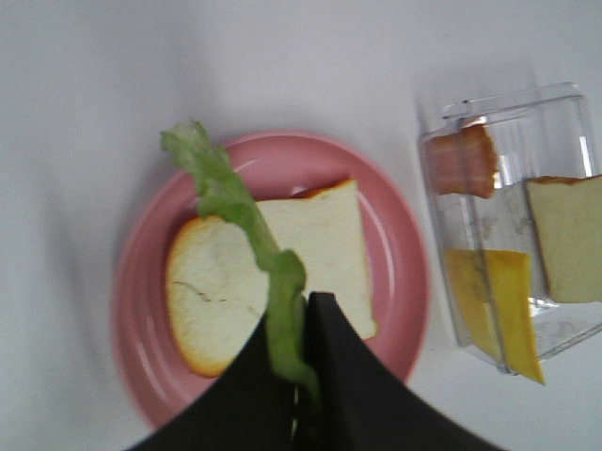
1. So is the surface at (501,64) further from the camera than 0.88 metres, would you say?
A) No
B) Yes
A)
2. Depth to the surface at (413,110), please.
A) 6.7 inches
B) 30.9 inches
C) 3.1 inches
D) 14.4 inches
D)
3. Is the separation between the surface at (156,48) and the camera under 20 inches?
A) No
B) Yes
B)
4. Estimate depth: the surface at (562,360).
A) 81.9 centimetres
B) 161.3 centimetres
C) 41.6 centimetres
C)
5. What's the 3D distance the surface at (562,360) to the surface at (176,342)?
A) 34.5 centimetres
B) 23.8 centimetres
A)
